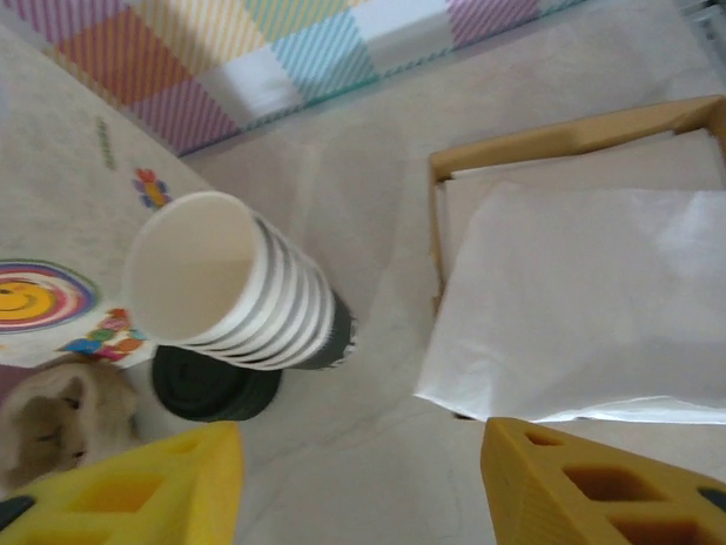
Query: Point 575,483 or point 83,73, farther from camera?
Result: point 83,73
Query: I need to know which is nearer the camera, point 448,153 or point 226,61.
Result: point 448,153
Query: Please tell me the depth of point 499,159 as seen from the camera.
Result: 0.389 m
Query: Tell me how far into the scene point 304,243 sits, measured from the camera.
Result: 0.460 m
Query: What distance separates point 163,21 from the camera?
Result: 0.415 m
